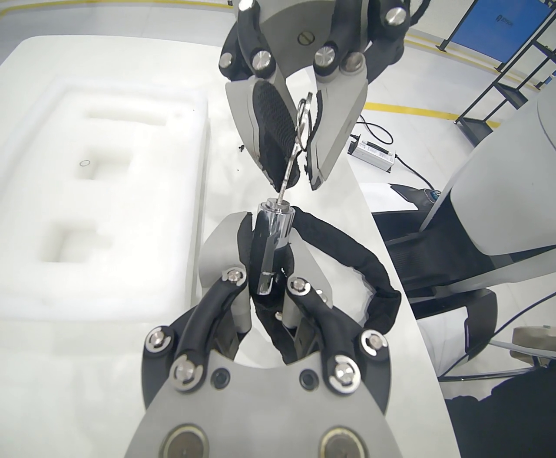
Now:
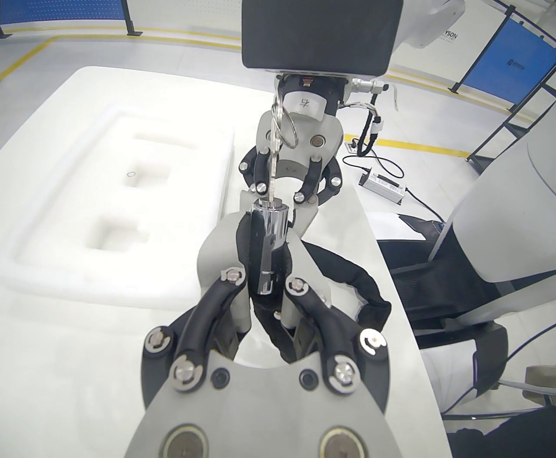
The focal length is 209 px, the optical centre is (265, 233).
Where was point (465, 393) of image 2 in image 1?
[458, 360]
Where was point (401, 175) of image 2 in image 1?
[390, 141]
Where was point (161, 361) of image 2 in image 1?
on the gripper
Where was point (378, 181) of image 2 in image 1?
[367, 149]
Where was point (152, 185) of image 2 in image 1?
[113, 174]
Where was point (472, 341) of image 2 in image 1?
[464, 308]
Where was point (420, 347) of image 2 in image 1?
[416, 318]
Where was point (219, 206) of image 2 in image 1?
[196, 195]
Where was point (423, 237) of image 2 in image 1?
[415, 207]
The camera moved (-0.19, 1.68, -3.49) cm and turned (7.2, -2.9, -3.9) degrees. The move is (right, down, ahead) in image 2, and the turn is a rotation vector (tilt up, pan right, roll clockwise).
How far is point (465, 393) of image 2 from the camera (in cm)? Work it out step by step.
Same point in image 1: (458, 360)
Lens distortion: too large to triangulate
Depth ≈ 43.1 cm
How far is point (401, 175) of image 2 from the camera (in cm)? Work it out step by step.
Same point in image 1: (390, 141)
Lens distortion: small
Corrected for the turn = (390, 141) rotated by (-7.2, 2.9, 3.9) degrees = (404, 177)
Parallax in x = 404 − 401 = 3 px, too small to triangulate
Depth ≈ 147.4 cm
